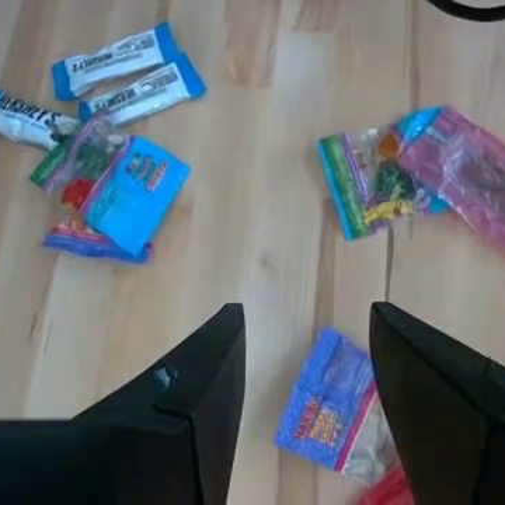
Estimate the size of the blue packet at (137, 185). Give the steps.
Actual size ≈ 6.8 cm
Edges: (108, 235), (160, 149)
Size in the image = √((160 - 108)² + (235 - 149)²) = 100 px
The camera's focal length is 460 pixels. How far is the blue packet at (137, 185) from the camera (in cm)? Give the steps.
Distance = focal length × actual size / size in the image = 460 × 6.8 / 100 = 31.3 cm
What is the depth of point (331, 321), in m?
0.286
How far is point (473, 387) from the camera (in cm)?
6.7
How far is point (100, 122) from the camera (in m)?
0.311
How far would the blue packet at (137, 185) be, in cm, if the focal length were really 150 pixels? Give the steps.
Distance = focal length × actual size / size in the image = 150 × 6.8 / 100 = 10.2 cm
